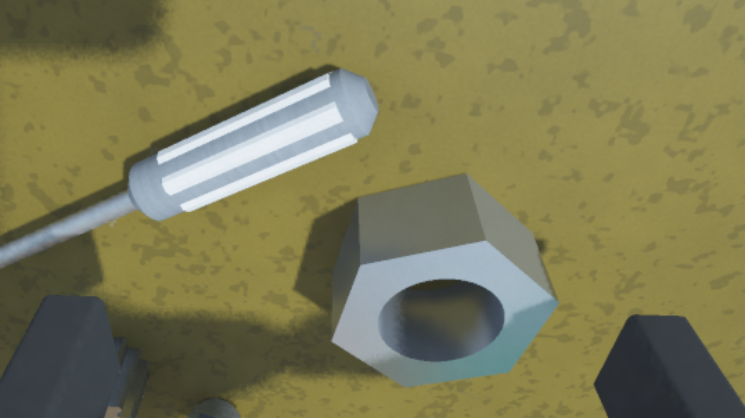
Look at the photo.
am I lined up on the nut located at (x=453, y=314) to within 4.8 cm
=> yes
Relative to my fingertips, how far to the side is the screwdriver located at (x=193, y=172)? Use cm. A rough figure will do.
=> 3 cm to the left
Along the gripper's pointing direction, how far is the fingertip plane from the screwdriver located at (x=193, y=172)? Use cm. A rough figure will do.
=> 2 cm
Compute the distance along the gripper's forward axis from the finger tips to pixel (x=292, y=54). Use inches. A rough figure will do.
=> 1 in
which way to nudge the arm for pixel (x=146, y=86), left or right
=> left
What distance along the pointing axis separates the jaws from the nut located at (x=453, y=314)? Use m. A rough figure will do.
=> 0.02 m
